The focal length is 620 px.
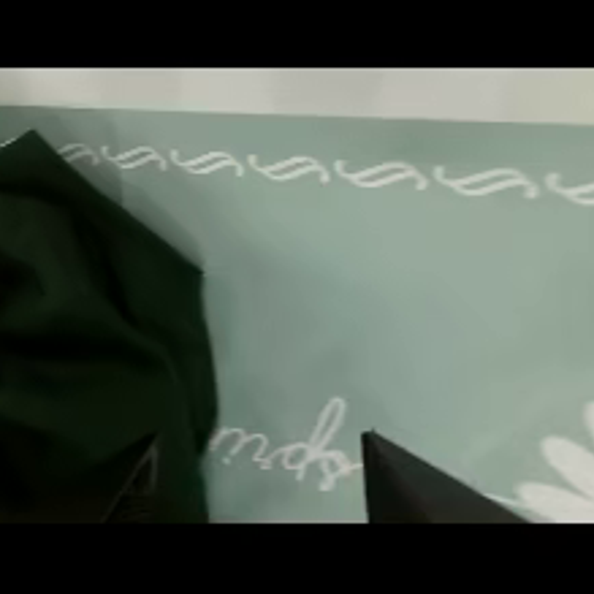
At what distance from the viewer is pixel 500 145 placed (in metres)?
0.208

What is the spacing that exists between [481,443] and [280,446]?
8.5 centimetres

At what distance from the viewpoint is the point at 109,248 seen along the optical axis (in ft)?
0.863

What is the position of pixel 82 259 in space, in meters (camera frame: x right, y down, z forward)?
(-0.090, -0.016, 0.257)

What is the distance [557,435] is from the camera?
0.219 m

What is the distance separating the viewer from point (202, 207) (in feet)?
0.841

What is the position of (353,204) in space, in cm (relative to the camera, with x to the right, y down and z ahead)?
(2.1, -3.4, 23.1)

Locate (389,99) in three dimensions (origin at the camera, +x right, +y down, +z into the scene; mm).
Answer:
(31, -67, 218)

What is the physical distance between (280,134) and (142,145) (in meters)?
0.063

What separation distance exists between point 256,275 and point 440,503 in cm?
13.5

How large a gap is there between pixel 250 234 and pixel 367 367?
0.230 ft

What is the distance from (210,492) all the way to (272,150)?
0.163 meters

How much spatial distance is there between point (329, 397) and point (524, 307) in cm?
8.3

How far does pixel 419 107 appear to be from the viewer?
0.215 metres

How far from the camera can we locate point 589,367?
211 millimetres

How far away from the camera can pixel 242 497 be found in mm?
286

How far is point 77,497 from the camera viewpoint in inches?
5.38

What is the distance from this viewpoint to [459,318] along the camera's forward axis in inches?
8.84
